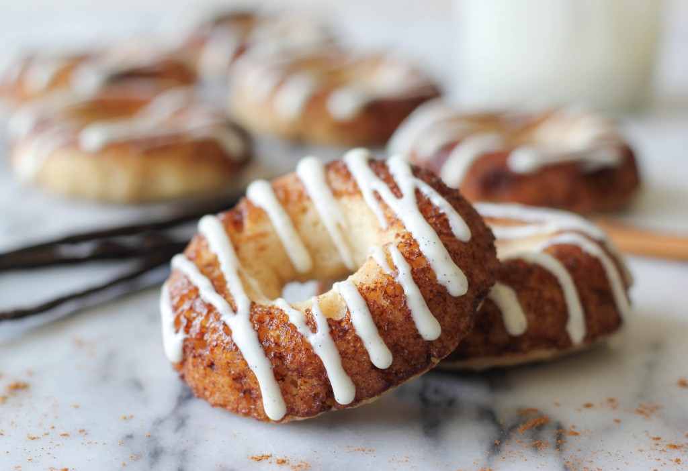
Prompt: Range to the glazed donut at 345,322?
Response: approx. 27.2 cm

Prompt: What is the length of the glazed donut at 345,322 at its widest or tallest, whichever is longer?
Response: approx. 7.7 cm

